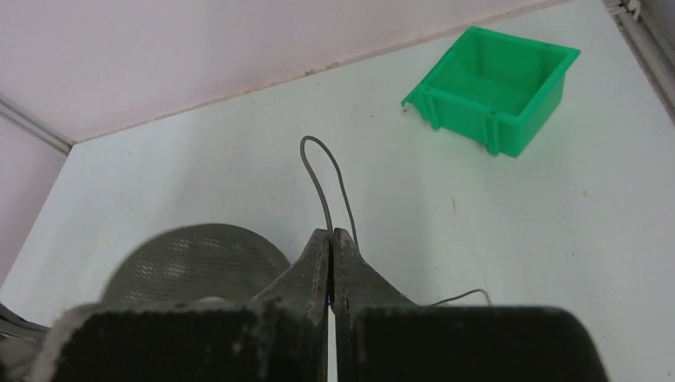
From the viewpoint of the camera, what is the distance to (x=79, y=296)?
24.60 inches

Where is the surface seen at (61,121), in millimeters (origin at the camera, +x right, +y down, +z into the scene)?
(-649, -163, 866)

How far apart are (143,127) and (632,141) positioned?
0.867 m

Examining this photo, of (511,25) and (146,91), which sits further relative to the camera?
(146,91)

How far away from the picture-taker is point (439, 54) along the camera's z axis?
603mm

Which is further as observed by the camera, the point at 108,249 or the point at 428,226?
the point at 108,249

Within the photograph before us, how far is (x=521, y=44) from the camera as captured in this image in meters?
0.451

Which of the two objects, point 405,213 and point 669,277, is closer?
point 669,277

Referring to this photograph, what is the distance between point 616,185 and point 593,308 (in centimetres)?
14.0

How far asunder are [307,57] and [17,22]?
1.690 feet

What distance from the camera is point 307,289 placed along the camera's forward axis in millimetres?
85

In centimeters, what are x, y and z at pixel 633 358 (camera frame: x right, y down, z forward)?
(26.0, 14.7, 32.8)

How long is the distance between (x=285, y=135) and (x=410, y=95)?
0.230 meters

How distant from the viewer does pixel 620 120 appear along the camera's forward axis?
44.0 centimetres

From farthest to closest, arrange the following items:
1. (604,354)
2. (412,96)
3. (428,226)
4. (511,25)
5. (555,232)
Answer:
(511,25) > (412,96) > (428,226) > (555,232) > (604,354)

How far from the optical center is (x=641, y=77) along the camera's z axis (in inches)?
18.02

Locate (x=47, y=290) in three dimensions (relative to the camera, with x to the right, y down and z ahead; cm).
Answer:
(-52.3, 18.0, 66.2)

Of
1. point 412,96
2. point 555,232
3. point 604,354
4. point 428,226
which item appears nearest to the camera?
point 604,354

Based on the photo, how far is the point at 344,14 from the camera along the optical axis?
0.625 metres

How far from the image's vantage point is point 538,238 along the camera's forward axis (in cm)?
40.7

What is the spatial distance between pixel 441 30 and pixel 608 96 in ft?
0.946

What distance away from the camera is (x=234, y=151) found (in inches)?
26.29

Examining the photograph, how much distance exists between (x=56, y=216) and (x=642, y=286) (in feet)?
3.185
